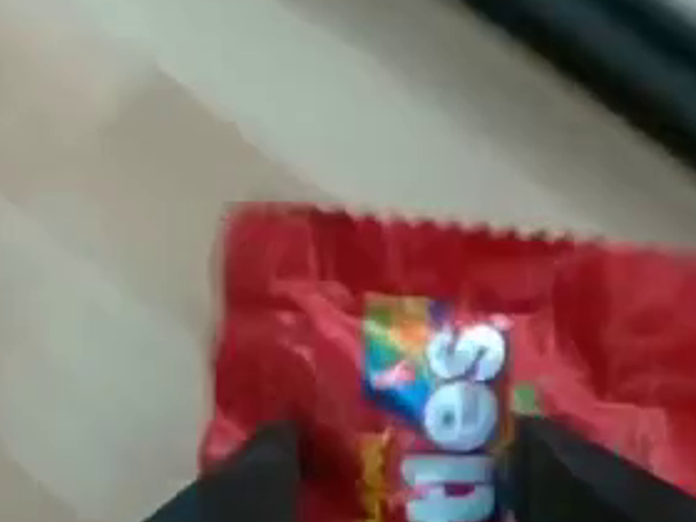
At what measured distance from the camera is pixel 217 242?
0.597 feet

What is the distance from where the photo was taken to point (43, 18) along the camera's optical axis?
19.2 centimetres

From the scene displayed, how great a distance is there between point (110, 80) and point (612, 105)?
0.11 meters

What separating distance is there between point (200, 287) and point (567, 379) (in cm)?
9.2

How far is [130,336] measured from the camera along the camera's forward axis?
17.8 centimetres

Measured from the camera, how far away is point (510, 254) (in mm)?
120

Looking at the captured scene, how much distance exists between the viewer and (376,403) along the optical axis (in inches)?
4.34

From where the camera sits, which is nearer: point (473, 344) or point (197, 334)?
point (473, 344)

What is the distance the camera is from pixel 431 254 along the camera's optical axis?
4.66 inches

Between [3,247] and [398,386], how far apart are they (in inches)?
4.41

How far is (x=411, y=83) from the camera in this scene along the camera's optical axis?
188 millimetres

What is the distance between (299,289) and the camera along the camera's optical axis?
0.12 m

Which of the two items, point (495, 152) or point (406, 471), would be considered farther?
point (495, 152)

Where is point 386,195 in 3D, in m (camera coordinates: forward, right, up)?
(0.184, 0.009, 0.015)

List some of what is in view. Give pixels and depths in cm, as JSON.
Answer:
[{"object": "red square candy packet", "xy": [468, 356], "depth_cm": 11.3}]

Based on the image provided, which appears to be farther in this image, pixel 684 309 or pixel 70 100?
pixel 70 100

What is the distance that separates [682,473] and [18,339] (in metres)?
0.14

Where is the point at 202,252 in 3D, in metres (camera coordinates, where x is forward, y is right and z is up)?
(0.181, -0.032, 0.002)
